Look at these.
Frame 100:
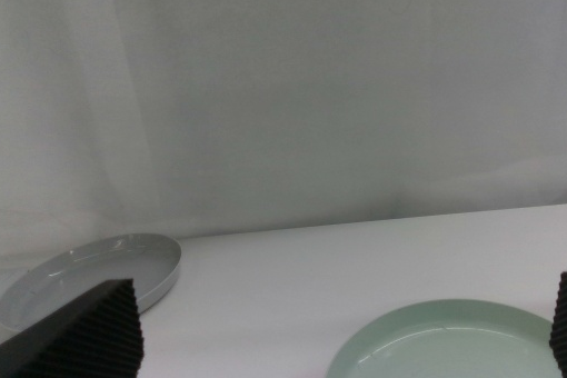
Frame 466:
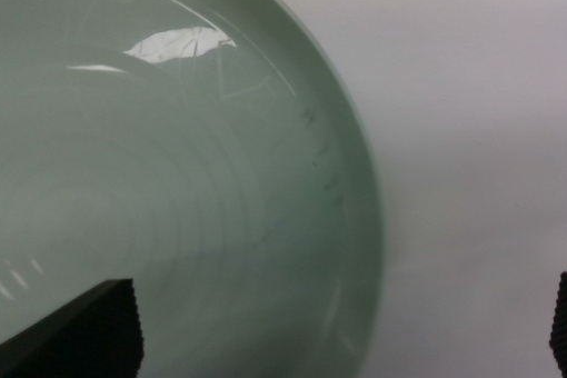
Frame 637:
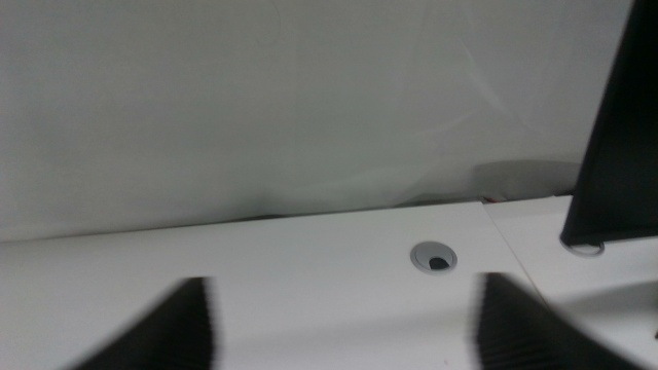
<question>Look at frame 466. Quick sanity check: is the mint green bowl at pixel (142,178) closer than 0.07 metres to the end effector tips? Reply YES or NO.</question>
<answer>NO</answer>
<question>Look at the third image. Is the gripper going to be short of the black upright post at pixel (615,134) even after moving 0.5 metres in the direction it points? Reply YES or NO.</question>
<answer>NO</answer>
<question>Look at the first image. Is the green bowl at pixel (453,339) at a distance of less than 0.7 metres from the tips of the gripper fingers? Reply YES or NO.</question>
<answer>YES</answer>
